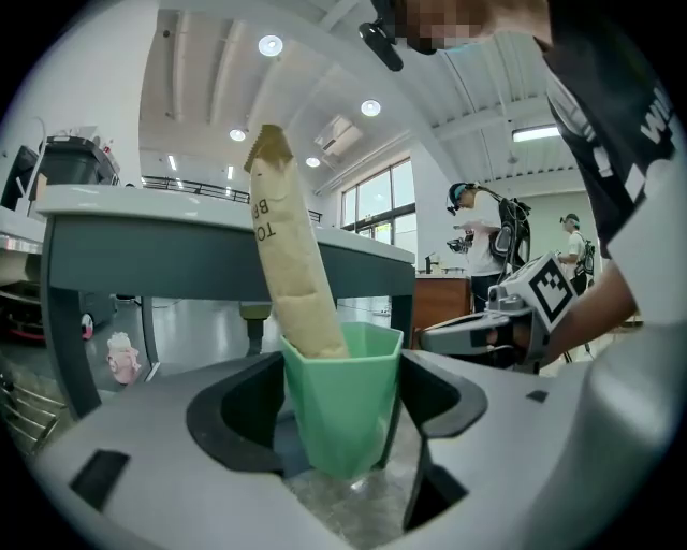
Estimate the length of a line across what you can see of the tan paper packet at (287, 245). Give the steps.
True size ~ 3.5 cm
Edge pixels: (259, 253), (315, 238)
Apparent size = sqrt((315 - 259)**2 + (253 - 238)**2) = 58 px
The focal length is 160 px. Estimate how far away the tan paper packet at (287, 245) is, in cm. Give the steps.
Depth = focal length * true size / apparent size = 160 * 3.5 / 58 = 9.7 cm
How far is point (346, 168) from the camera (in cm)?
547.3
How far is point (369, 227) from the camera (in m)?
5.60
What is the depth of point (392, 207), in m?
4.90
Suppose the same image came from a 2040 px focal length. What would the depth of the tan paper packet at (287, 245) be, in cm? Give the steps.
Depth = focal length * true size / apparent size = 2040 * 3.5 / 58 = 123.1 cm
